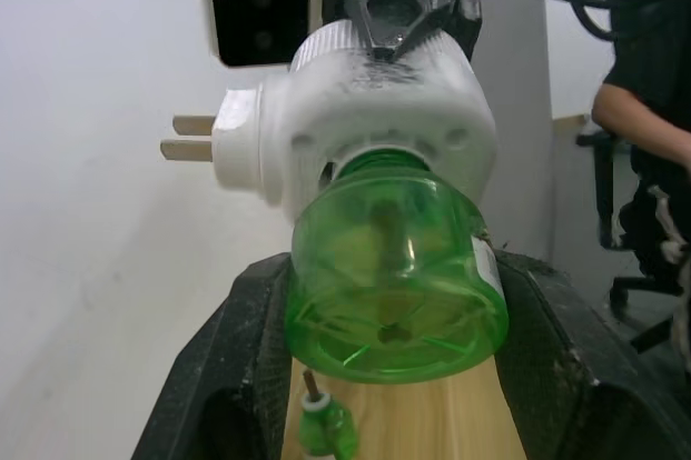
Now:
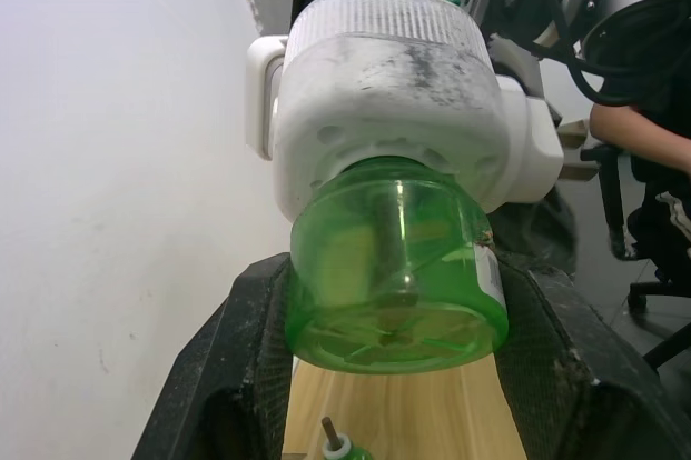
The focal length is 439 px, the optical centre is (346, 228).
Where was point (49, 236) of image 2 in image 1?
[35, 161]
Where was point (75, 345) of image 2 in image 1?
[56, 275]
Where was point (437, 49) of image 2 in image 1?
moved
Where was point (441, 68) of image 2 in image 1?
moved
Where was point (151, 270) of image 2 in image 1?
[139, 213]
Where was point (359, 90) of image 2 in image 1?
moved
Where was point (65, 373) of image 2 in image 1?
[43, 302]
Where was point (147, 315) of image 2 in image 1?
[132, 257]
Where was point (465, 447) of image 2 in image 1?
[442, 413]
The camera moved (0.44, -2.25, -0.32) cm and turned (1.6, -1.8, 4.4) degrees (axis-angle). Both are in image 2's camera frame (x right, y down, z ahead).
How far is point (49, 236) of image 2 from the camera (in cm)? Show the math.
Same point in image 1: (35, 161)
Lens distortion: small
Without the rotation = (35, 161) rotated by (-1.6, 1.8, -4.4) degrees = (53, 198)
Shift in y = 198 - 236 = -38 px
Pixels from centre = 198 - 228 = -30 px
Depth = (focal length * move down - pixels from centre * move ahead) / shift = (439 * (-2.25) - (-30) * (-0.32)) / (-38) = (-987.75 - 9.6) / (-38) = -997.35 / (-38) = 26.2 cm
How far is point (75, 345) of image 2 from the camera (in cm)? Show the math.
Same point in image 1: (56, 275)
Lens distortion: small
Without the rotation = (56, 275) rotated by (-1.6, 1.8, -4.4) degrees = (79, 308)
Shift in y = 308 - 345 = -37 px
Pixels from centre = 308 - 228 = 80 px
Depth = (focal length * move down - pixels from centre * move ahead) / shift = (439 * (-2.25) - 80 * (-0.32)) / (-37) = (-987.75 - (-25.6)) / (-37) = -962.15 / (-37) = 26.0 cm
